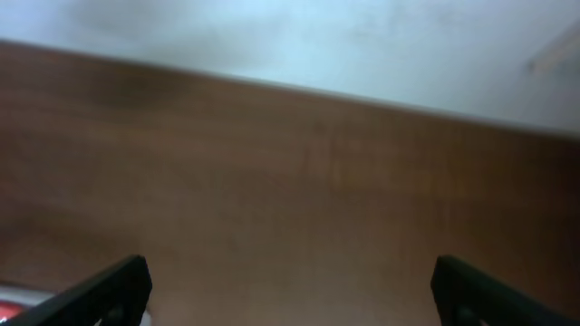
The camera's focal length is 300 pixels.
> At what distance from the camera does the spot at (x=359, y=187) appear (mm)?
439 millimetres
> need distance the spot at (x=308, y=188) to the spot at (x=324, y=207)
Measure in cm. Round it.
4 centimetres
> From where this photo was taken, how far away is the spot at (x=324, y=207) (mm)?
425 millimetres
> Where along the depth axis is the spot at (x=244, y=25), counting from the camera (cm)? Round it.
40 centimetres
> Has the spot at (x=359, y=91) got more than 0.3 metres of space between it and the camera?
Yes
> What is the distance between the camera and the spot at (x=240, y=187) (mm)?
426 millimetres
